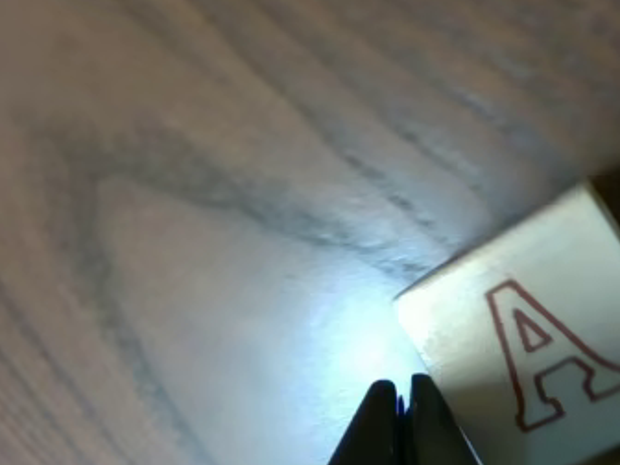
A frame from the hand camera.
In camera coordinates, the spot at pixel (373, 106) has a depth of 11 cm.
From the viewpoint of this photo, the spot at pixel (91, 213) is 14 cm away.
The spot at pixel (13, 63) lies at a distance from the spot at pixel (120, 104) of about 3 cm.
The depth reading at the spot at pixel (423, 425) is 8 cm.
